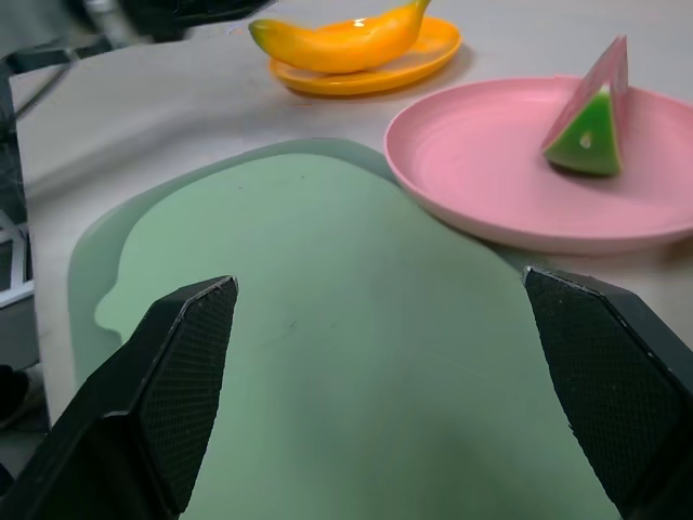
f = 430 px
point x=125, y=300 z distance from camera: 22.9cm.
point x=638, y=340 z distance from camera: 6.5cm.
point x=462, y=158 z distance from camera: 28.2cm.
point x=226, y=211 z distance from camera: 27.7cm.
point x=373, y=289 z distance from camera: 21.2cm.
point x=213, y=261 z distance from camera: 24.3cm.
